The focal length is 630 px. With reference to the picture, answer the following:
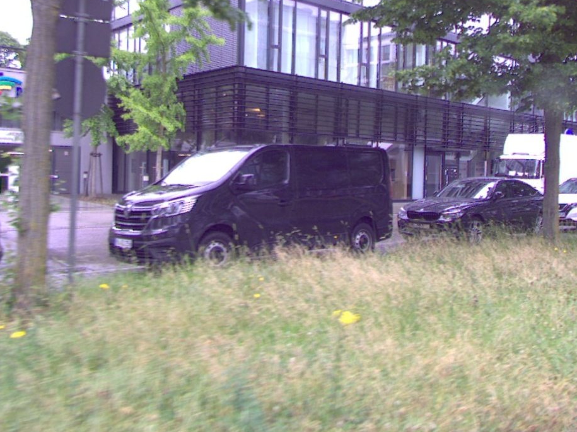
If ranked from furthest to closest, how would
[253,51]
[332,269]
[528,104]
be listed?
[253,51]
[528,104]
[332,269]

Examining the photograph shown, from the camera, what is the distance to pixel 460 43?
8.72 metres

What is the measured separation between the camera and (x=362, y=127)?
88.1ft

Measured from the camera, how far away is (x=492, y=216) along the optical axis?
11534 mm

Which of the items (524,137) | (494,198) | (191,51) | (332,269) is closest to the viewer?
(332,269)

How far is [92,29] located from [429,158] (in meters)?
26.3

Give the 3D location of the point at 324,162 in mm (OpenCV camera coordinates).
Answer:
(593, -843, 10217)

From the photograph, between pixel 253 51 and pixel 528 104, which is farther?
pixel 253 51

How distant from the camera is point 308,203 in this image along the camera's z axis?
32.4 feet

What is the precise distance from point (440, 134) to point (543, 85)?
78.6 ft

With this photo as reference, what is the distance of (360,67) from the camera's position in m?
31.5

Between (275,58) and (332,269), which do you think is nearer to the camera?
(332,269)

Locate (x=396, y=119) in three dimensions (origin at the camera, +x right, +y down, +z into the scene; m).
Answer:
(4.81, -4.12, 27.72)

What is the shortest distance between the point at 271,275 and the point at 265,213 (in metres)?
2.09

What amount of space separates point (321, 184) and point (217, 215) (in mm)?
2093

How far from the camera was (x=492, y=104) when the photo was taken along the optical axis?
120ft

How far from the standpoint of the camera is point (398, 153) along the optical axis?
30.5 meters

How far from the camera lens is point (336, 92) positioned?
26.5 m

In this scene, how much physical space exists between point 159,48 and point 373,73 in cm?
1069

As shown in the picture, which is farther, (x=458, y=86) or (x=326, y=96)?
(x=326, y=96)

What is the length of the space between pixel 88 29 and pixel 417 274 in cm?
419

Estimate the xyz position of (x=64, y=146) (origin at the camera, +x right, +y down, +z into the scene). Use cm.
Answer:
(-1061, -318, 2939)

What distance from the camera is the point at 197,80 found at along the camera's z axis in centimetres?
2516
